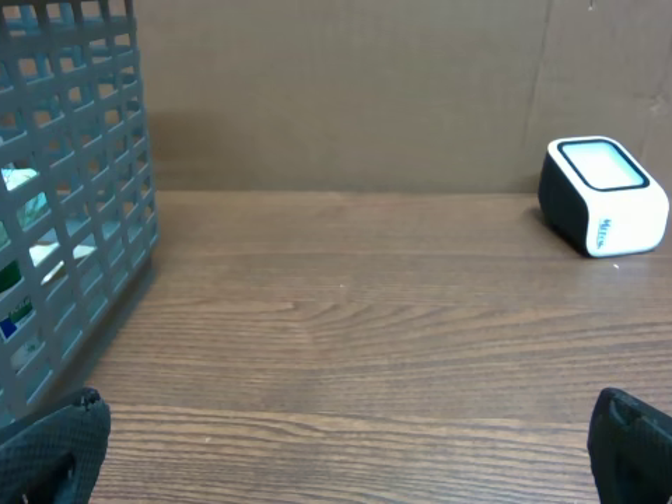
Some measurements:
Input: What distance lies between the basket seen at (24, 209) and the tips of the gripper in m? Tell me briefly.
Output: Approximately 0.241 m.
